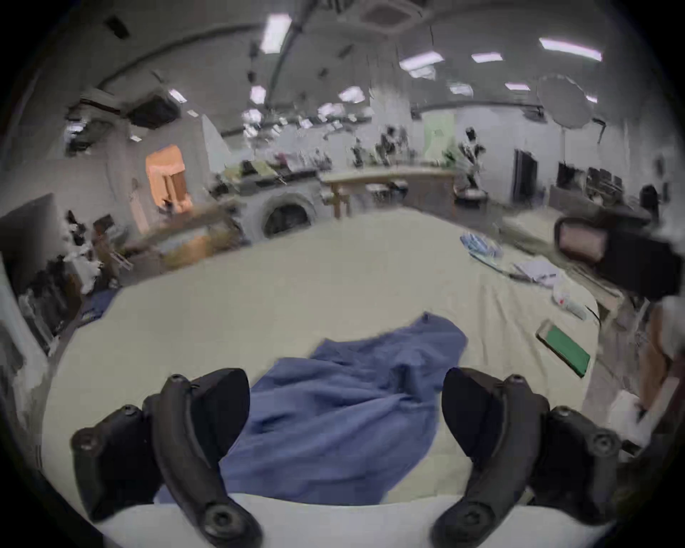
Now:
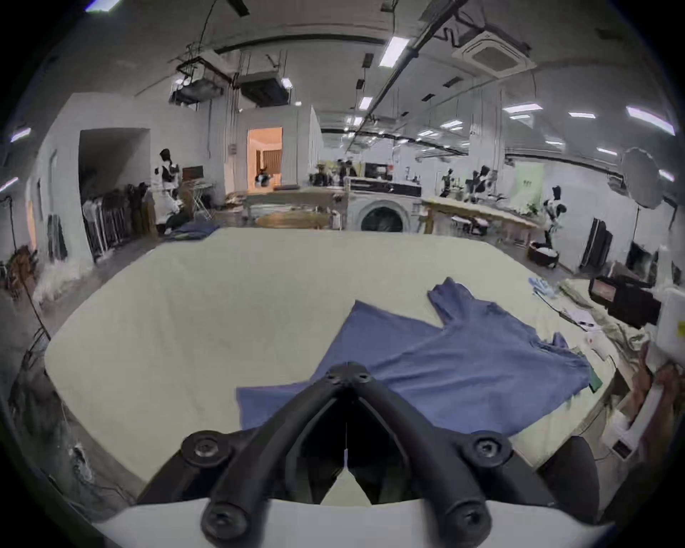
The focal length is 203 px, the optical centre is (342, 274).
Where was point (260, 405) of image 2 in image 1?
out of view
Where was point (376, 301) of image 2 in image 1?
[250, 357]
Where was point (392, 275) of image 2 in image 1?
[276, 302]
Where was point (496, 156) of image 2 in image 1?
[401, 114]
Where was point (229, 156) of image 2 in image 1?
[133, 193]
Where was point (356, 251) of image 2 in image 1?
[240, 278]
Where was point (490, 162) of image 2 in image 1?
[396, 122]
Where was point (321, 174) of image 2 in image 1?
[221, 185]
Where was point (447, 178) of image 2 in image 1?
[356, 149]
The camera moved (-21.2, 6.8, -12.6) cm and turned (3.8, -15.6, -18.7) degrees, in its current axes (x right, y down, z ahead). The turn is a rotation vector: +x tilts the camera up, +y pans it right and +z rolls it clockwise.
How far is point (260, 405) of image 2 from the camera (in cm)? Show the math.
Match in image 1: out of view, so can't triangulate
Depth by eye ≈ 24.1 cm
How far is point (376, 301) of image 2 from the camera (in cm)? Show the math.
Match in image 1: (250, 357)
Lens distortion: too large to triangulate
Depth by eye ≈ 50.5 cm
